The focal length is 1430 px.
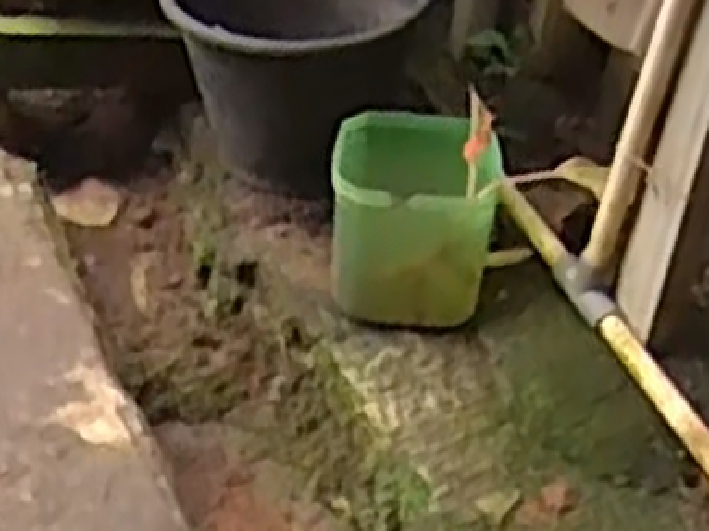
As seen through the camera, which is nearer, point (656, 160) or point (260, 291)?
point (656, 160)

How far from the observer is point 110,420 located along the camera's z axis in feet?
4.01

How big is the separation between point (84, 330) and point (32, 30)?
49.8cm

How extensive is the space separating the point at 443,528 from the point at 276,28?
0.65 meters

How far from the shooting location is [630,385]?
1.28 meters

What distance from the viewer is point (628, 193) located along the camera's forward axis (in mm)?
1274

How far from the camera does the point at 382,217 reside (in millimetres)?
1343

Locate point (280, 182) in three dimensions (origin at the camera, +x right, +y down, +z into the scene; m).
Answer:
(-0.082, -0.092, 1.577)

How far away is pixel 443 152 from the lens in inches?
55.91

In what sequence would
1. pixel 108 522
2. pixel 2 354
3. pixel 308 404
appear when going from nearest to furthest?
pixel 108 522 < pixel 2 354 < pixel 308 404

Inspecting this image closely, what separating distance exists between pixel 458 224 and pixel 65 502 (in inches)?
17.56

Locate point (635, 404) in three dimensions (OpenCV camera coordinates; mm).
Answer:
(244, 120, 1263)

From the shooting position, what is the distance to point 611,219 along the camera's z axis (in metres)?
1.29

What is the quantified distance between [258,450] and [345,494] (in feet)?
0.55

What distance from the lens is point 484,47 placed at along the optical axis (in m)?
1.76

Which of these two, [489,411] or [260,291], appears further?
[260,291]

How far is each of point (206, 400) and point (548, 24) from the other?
2.016ft

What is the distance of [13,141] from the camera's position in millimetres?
1705

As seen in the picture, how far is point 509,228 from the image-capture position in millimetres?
1495

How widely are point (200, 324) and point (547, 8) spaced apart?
56.8 centimetres

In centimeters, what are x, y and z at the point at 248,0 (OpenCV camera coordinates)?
(-11.6, -29.2, 156.9)

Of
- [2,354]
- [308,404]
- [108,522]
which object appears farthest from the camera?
[308,404]
